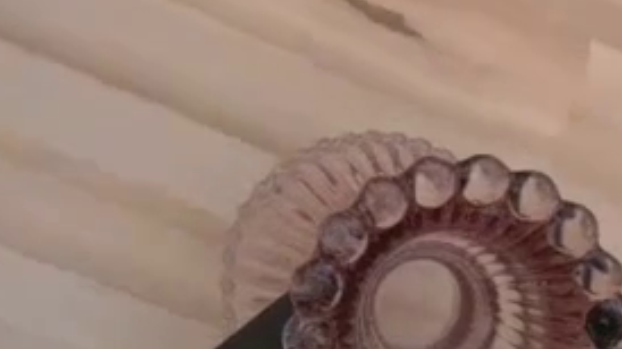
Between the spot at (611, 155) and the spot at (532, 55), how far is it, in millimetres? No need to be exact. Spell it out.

Thirty-nine millimetres.

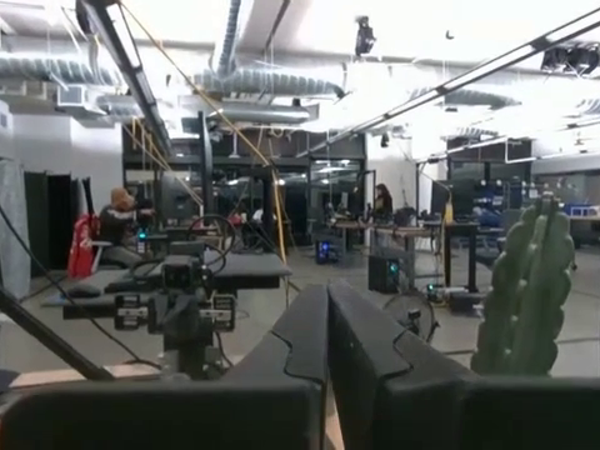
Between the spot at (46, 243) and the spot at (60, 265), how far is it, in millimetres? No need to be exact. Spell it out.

Three hundred thirty-four millimetres.

